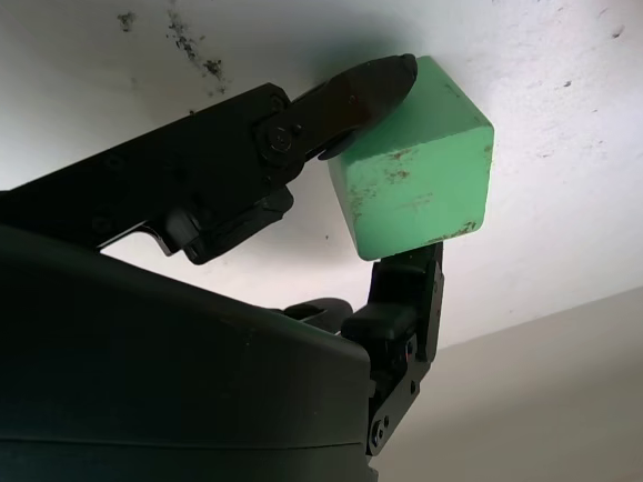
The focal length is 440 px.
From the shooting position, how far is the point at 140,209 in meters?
0.08

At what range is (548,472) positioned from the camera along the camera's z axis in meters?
0.62

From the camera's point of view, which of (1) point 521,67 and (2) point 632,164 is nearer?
(1) point 521,67

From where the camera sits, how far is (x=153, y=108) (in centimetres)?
15.3

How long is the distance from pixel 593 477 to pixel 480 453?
15.8 centimetres

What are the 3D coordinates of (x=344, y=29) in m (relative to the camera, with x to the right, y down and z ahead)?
(0.008, -0.070, 0.144)

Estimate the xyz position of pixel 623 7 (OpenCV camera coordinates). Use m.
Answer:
(0.117, -0.091, 0.165)

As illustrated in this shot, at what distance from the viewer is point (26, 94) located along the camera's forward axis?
5.40 inches

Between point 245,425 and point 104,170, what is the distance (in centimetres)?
4.7

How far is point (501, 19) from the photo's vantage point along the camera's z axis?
0.16 m

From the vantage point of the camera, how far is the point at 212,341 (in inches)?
2.53

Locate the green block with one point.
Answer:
(419, 177)

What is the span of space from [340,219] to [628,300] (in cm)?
62.8

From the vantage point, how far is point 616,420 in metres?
0.63

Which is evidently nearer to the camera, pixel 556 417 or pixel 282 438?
pixel 282 438

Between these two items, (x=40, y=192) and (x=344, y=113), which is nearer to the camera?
(x=40, y=192)

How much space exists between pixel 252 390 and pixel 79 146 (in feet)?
0.43

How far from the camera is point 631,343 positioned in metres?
0.65
